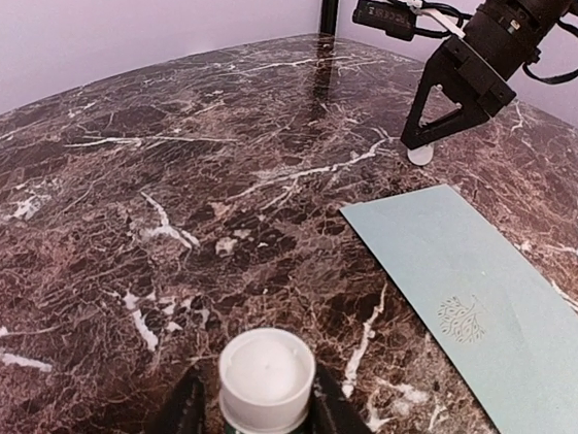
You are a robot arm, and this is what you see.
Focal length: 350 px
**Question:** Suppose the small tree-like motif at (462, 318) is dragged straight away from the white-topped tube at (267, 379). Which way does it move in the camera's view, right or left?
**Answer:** right

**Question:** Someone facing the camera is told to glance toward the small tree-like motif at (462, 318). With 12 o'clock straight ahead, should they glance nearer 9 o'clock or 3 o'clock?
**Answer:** 9 o'clock

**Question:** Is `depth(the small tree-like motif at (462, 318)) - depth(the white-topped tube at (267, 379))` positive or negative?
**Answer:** positive

